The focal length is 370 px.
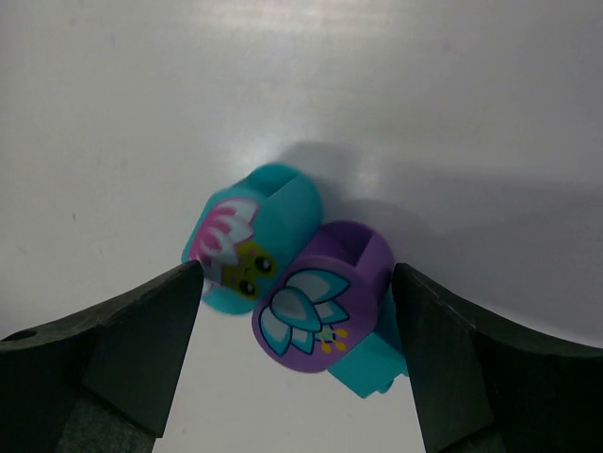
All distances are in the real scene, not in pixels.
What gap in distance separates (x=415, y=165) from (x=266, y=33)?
0.234 feet

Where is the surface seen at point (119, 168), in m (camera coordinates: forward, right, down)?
(0.187, -0.097, -0.029)

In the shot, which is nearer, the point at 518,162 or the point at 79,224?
the point at 518,162

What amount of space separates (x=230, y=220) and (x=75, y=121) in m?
0.118

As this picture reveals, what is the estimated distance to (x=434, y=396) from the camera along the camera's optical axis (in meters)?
0.098

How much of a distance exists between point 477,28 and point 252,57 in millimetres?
77

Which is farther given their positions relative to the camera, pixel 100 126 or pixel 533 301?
pixel 100 126

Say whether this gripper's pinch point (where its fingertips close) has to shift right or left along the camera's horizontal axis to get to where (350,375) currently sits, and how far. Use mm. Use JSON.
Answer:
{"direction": "right", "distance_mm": 22}

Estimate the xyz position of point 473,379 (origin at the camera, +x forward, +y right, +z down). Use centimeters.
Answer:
(7.4, 3.3, 3.1)

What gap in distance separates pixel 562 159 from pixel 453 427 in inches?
3.39

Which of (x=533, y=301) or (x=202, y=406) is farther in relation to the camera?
(x=202, y=406)

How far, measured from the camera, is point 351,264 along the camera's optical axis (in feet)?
0.422

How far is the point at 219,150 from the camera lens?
16.0 centimetres

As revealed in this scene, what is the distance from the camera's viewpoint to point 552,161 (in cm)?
11.5

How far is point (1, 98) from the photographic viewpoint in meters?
0.199

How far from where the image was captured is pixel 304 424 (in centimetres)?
21.7

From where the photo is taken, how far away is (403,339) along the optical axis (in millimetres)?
129

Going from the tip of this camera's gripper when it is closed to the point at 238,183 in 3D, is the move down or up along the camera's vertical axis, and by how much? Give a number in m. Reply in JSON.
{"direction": "up", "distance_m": 0.036}

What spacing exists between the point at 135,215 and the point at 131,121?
0.169 ft

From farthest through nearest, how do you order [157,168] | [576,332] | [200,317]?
[200,317] → [157,168] → [576,332]

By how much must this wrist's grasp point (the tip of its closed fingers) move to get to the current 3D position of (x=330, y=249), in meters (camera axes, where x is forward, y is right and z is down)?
(-0.014, 0.013, -0.009)

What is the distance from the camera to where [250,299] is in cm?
13.4

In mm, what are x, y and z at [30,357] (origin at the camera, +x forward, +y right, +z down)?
(60, -46, 22)

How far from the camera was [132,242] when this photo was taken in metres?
0.207

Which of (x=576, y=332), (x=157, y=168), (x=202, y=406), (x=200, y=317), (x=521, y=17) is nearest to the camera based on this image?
(x=521, y=17)

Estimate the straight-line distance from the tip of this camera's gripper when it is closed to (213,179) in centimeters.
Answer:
5.7

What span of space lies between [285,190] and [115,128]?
0.099 m
